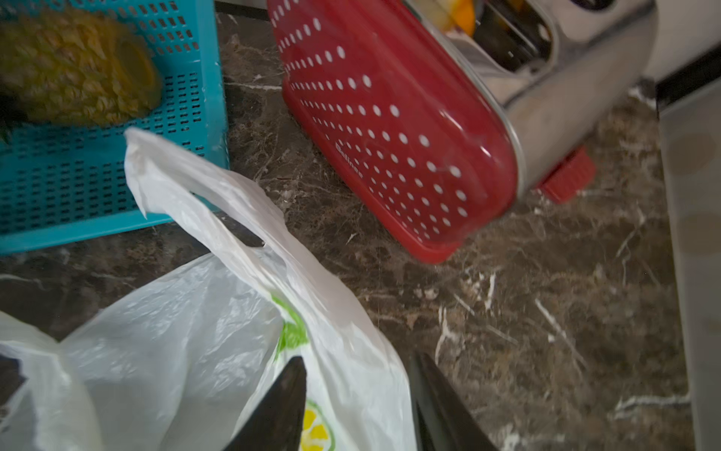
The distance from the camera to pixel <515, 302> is 295 mm.
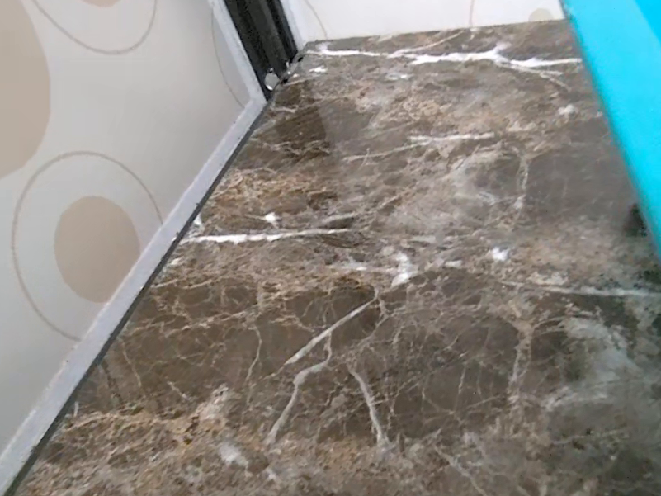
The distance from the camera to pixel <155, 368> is 254 mm.
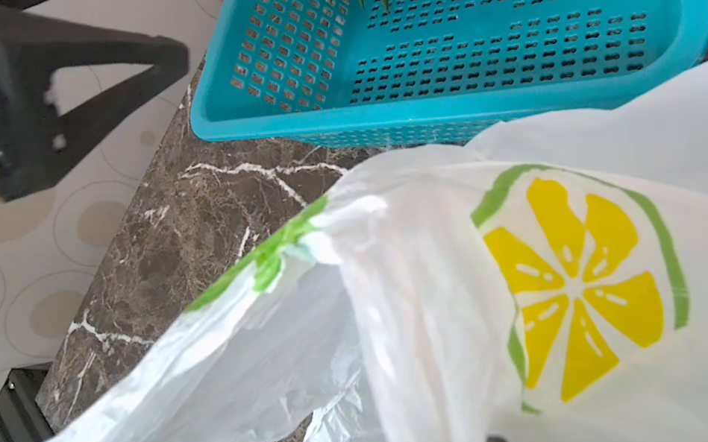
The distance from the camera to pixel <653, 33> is 280 mm.
